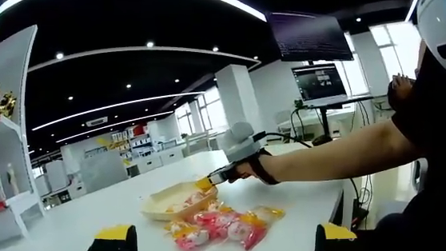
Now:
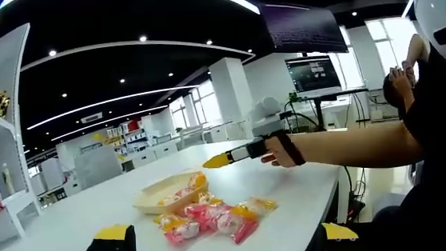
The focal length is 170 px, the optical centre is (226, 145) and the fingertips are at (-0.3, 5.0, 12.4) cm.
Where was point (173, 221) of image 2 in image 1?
[183, 227]
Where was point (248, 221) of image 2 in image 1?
[256, 228]
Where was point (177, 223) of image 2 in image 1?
[188, 230]
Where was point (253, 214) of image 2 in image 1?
[262, 222]
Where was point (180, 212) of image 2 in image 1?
[189, 219]
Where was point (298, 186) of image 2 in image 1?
[303, 195]
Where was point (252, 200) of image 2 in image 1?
[260, 208]
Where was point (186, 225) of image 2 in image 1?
[197, 232]
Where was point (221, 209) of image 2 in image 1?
[230, 216]
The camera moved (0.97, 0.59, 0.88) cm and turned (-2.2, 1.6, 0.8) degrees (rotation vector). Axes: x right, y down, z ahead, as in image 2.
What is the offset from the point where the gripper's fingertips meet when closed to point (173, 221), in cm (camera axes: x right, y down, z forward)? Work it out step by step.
In image 1: (183, 227)
Lens distortion: too large to triangulate
Depth by eye ≈ 26.7 cm
Right of the camera ≈ -9.4 cm
Down from the camera ≈ 13.2 cm
Offset = (right, down, depth) − fingertips = (-9.4, 13.2, 26.7) − (-0.3, 5.0, 12.4) = (-9.1, 8.2, 14.3) cm
Would the fingertips close on that exact spot? no
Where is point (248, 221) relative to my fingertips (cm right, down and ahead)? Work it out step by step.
In image 1: (256, 228)
Lens distortion: small
With the camera's turn undone = (256, 228) rotated by (2.2, -1.6, -0.8) degrees = (252, 219)
Shift in x = 252 − 248 = 4 px, too small to triangulate
Depth by eye ≈ 22.7 cm
Right of the camera ≈ 3.2 cm
Down from the camera ≈ 10.9 cm
Offset = (right, down, depth) − fingertips = (3.2, 10.9, 22.7) − (-0.3, 5.0, 12.4) = (3.5, 5.9, 10.3) cm
Would the fingertips close on that exact spot? no
